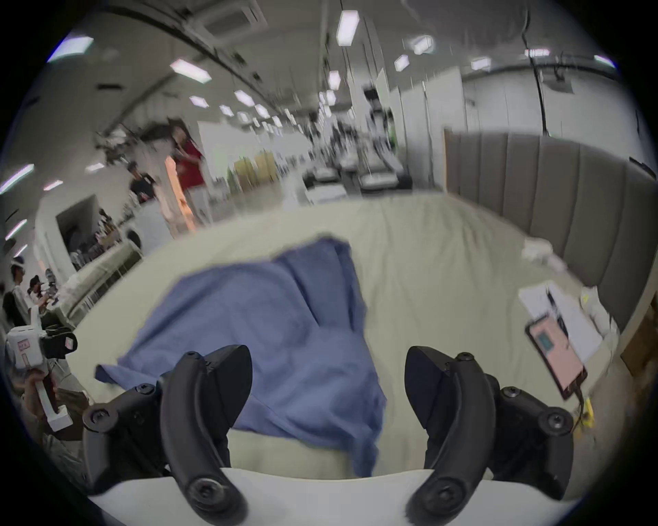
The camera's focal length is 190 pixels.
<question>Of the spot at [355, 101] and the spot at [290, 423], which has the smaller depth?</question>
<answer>spot at [290, 423]</answer>
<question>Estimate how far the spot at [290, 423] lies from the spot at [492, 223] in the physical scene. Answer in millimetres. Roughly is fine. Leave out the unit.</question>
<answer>831</answer>
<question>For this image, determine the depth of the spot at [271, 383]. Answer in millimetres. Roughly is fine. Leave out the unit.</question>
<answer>233</answer>
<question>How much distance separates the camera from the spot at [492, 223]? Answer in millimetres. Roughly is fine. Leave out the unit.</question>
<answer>553</answer>
